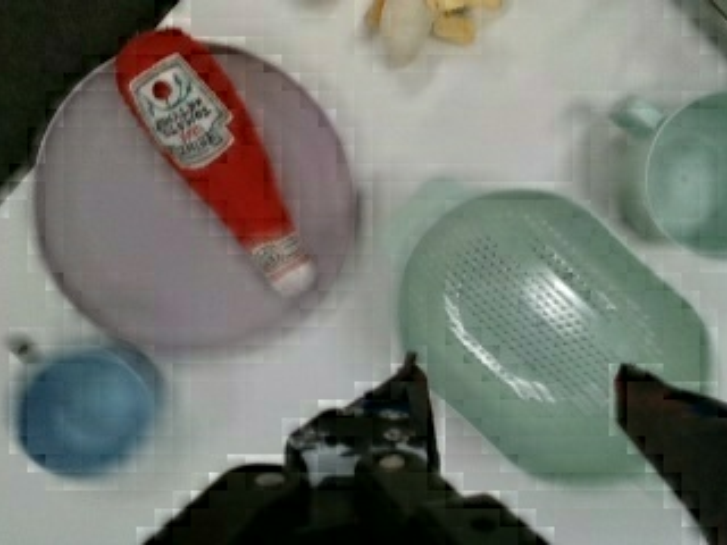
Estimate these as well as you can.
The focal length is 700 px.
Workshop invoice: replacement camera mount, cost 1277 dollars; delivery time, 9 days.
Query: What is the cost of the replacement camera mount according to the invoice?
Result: The replacement camera mount costs 1277 dollars.
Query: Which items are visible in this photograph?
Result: The photograph shows a ketchup bottle-shaped object, a round plate, two cups, a perforated oval tray, some small pale and yellowish items, and parts of a dark gripper.
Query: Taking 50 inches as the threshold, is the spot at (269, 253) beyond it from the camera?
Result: Nope
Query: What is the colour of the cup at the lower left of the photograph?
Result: The cup at the lower left is blue.
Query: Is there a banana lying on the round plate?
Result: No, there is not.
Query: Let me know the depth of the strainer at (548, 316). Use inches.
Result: 21.9
